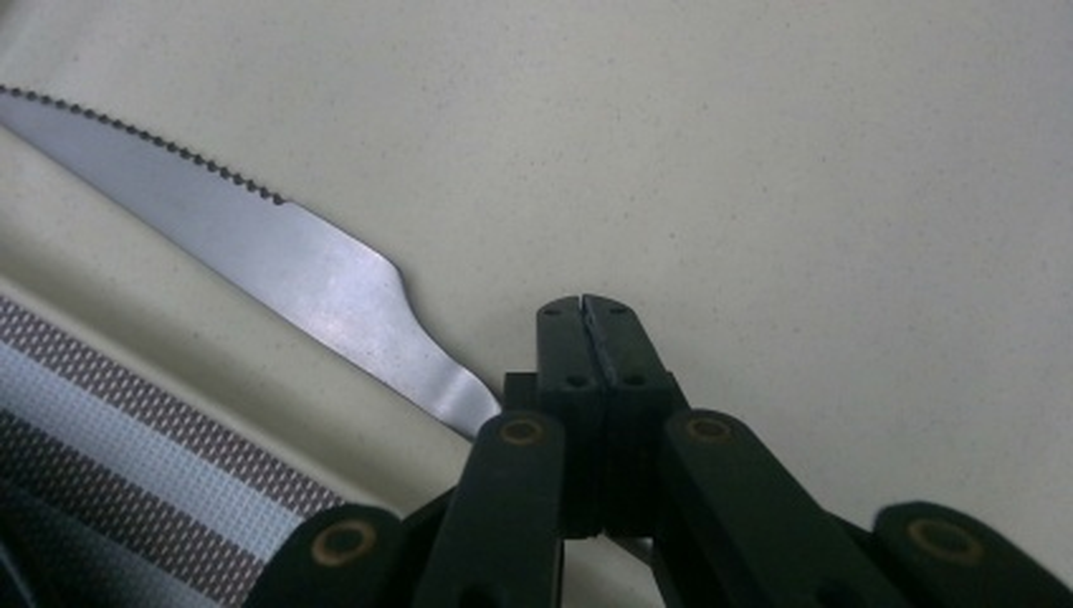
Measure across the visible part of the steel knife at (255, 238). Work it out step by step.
Real size ≈ 2.1 cm
Opposite edges: (228, 281), (282, 198)
Size in pixels = √((282 - 228)² + (281 - 198)²) = 99 px
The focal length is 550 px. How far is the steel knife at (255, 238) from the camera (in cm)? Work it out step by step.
Depth = focal length × real size / size in pixels = 550 × 2.1 / 99 = 11.7 cm
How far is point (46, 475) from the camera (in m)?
0.112
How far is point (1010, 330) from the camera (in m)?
0.117
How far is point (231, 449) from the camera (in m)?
0.113
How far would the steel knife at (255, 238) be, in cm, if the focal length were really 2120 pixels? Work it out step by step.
Depth = focal length × real size / size in pixels = 2120 × 2.1 / 99 = 45.0 cm
